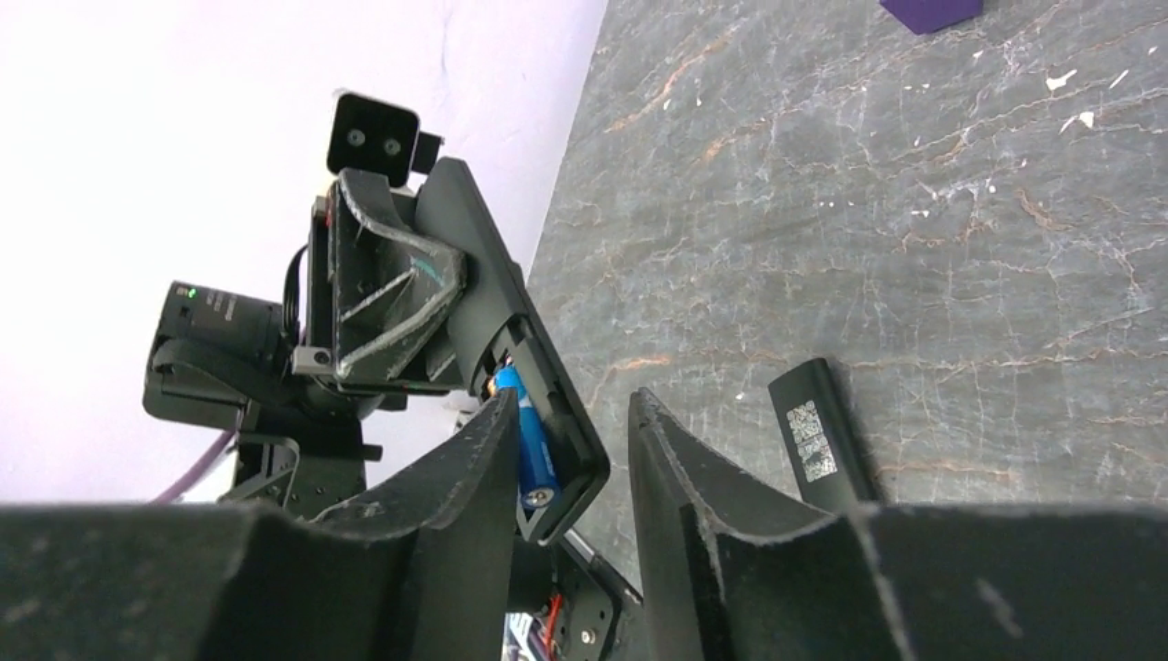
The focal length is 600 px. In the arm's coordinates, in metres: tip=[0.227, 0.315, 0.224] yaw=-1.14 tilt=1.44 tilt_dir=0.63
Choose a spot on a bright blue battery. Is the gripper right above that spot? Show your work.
Bright blue battery: at (537, 471)
Where the gripper would land: (987, 487)
Error right in the picture: about -0.010 m
Error up in the picture: about -0.017 m, after correcting for the viewing angle (in raw pixels, the point is above the landing spot)
Picture right, in the arm's axes = (cos(yaw), sin(yaw)) = (cos(-1.14), sin(-1.14)) = (0.418, -0.909)
Picture up, in the arm's axes = (-sin(yaw), cos(yaw)) = (0.909, 0.418)
Move = error right * picture right + error up * picture up = -0.010 * (0.418, -0.909) + (-0.017) * (0.909, 0.418) = (-0.020, 0.002) m
Target = tip + move = (0.227, 0.315) + (-0.020, 0.002) = (0.207, 0.317) m
Length of the move = sqrt((-0.020)^2 + 0.002^2) = 0.02010 m
Lined up (within 0.02 m)? 0.02010 >= 0.02, so no
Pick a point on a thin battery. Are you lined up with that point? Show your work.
Thin battery: at (838, 485)
Where the gripper would land: (987, 487)
Error right in the picture: about -0.063 m
Error up in the picture: about 0.010 m
Picture right, in the arm's axes = (cos(yaw), sin(yaw)) = (cos(-1.14), sin(-1.14)) = (0.418, -0.909)
Picture up, in the arm's axes = (-sin(yaw), cos(yaw)) = (0.909, 0.418)
Move = error right * picture right + error up * picture up = -0.063 * (0.418, -0.909) + 0.010 * (0.909, 0.418) = (-0.017, 0.061) m
Target = tip + move = (0.227, 0.315) + (-0.017, 0.061) = (0.210, 0.376) m
Length of the move = sqrt((-0.017)^2 + 0.061^2) = 0.063 m
Lined up (within 0.02 m)? 0.063 >= 0.02, so no
